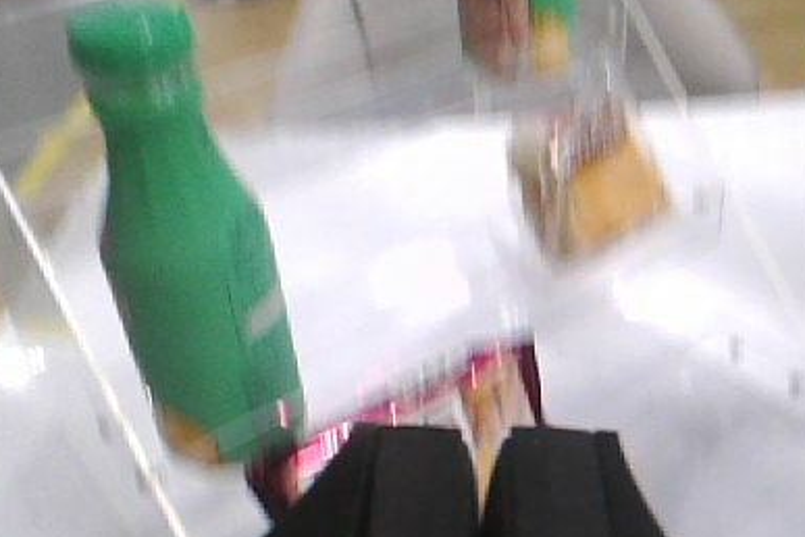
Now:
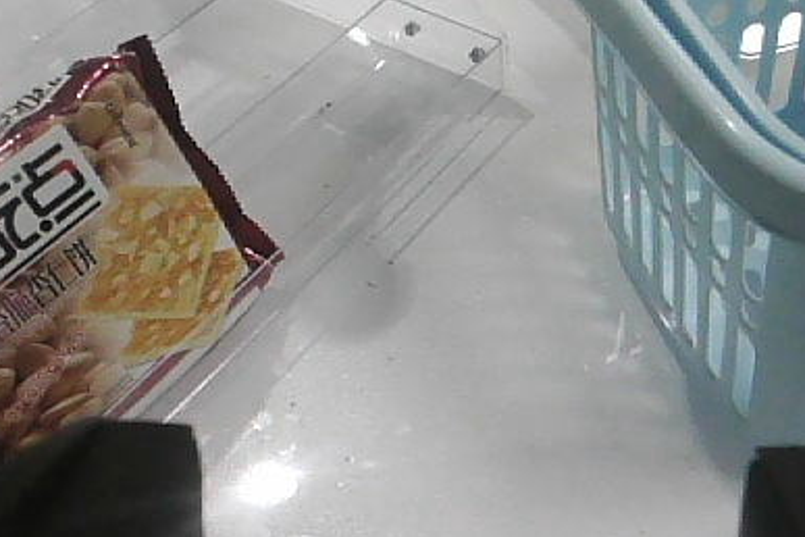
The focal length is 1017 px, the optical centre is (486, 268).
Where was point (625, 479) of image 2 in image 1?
out of view
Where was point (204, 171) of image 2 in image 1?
hidden
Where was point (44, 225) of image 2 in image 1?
hidden
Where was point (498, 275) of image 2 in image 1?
out of view
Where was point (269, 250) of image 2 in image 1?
hidden
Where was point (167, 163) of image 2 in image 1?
hidden
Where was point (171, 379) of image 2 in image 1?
out of view
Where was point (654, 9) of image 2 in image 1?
out of view
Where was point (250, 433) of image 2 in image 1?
out of view
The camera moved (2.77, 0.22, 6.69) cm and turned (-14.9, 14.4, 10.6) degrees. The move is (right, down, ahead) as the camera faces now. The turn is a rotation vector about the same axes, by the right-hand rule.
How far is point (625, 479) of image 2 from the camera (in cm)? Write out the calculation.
In image 1: out of view, so can't triangulate
Estimated depth ≈ 40.1 cm
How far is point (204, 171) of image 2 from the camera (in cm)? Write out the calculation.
In image 1: hidden, so can't triangulate
Estimated depth ≈ 42.5 cm
